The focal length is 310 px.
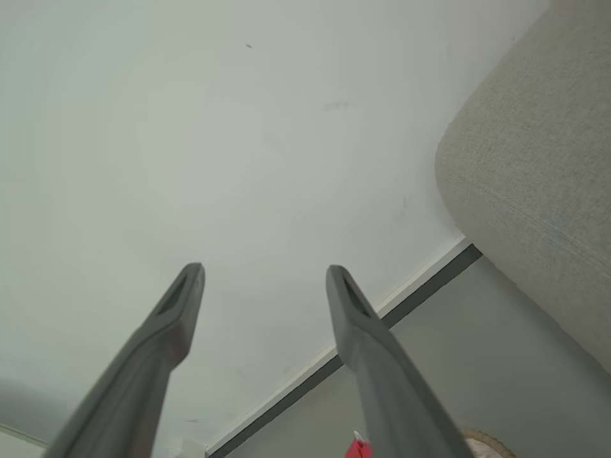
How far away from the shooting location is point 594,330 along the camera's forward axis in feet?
0.784

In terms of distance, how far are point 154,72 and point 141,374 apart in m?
0.503

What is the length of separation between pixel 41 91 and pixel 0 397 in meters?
0.868

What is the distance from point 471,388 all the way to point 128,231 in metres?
0.651

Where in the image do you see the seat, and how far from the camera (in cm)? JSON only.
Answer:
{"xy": [563, 158], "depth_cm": 24.5}

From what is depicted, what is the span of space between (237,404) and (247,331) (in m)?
0.271

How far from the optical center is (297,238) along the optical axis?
0.603m

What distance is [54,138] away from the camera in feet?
1.527

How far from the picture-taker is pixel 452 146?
0.383 m

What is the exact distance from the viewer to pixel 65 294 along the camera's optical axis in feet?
1.984

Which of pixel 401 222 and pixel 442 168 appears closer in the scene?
pixel 442 168

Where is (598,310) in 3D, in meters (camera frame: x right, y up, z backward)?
(0.193, -0.054, -0.219)

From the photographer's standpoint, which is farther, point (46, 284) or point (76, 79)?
point (46, 284)

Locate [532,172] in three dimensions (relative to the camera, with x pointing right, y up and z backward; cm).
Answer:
(18.2, 4.5, -26.7)

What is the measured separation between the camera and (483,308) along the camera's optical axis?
0.586 metres

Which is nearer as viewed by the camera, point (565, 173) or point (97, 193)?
point (565, 173)

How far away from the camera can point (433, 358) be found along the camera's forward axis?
1.994ft

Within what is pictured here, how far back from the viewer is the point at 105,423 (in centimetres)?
5.3
